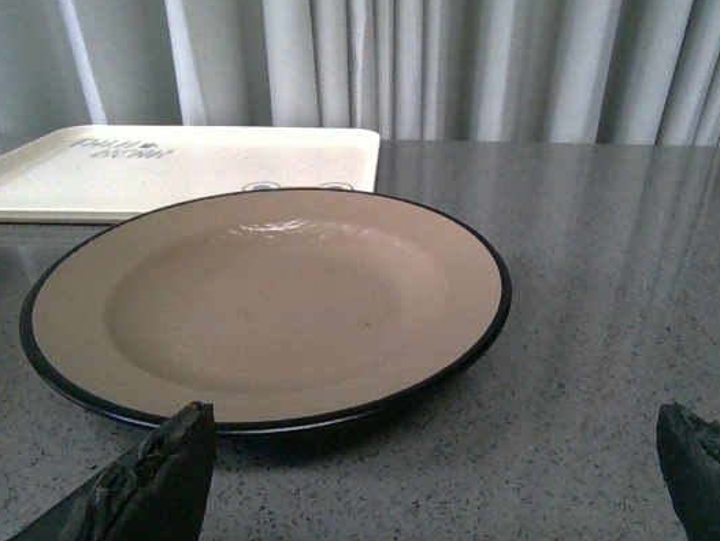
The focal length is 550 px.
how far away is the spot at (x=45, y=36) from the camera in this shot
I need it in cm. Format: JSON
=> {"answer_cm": 70.2}
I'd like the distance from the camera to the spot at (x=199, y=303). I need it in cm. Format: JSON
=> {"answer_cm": 30.1}
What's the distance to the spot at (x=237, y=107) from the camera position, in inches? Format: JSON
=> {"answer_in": 27.6}
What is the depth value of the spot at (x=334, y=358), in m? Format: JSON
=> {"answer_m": 0.262}
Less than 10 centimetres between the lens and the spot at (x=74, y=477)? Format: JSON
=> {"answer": false}
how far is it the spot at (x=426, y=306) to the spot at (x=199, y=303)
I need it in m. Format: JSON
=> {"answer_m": 0.124}
